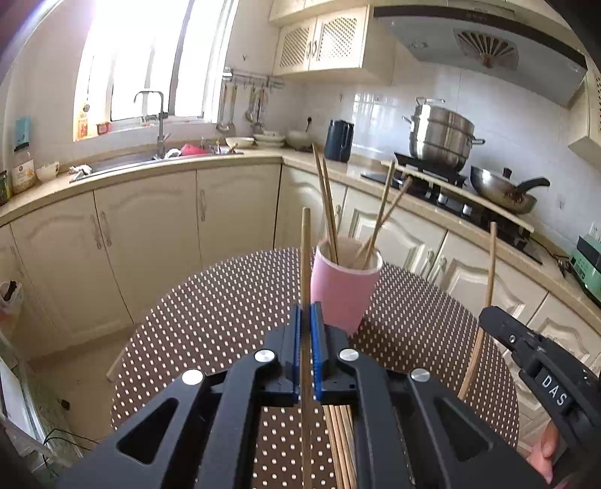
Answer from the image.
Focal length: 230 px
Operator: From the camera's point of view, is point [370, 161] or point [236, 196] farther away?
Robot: point [370, 161]
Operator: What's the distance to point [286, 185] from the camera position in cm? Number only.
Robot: 112.3
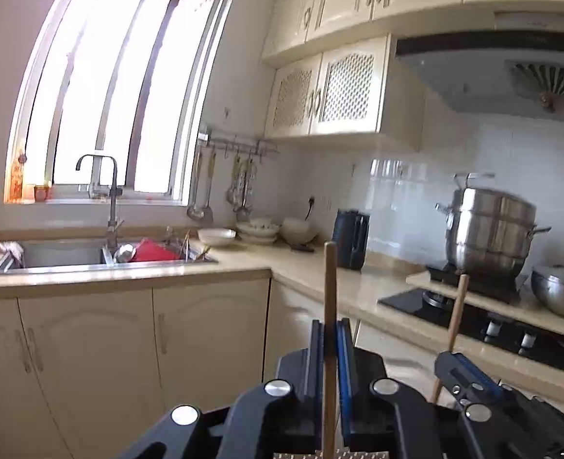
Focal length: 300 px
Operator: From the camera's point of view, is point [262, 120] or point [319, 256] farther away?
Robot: point [262, 120]
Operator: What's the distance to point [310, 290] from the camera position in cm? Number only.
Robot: 91.1
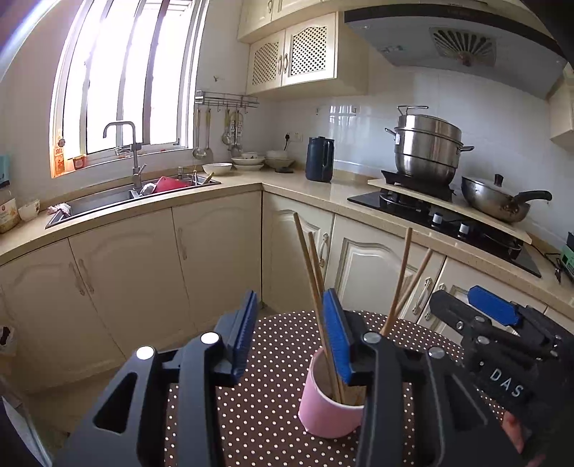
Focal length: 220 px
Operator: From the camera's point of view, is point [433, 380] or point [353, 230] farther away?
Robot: point [353, 230]
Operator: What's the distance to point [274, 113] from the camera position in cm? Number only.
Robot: 152.2
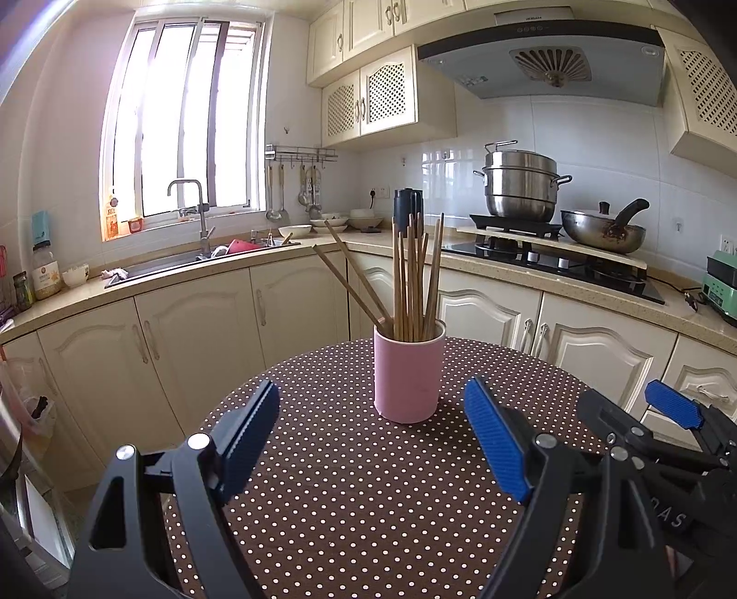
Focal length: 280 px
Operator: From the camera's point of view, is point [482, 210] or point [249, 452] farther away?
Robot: point [482, 210]
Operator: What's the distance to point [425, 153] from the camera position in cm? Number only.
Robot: 142.7
